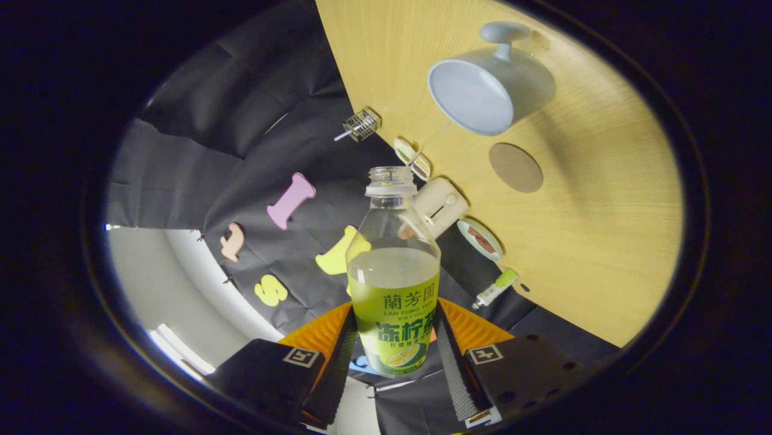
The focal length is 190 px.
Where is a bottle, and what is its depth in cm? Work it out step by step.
Pixel: (392, 254)
Endpoints: (348, 271), (438, 271)
Size in the image = 438 - 348 = 90 px
True size ≈ 5.3 cm
Distance = focal length * true size / size in the image = 190 * 5.3 / 90 = 11.2 cm
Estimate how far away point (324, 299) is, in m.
0.879
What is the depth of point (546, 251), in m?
0.377
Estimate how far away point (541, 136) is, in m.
0.168
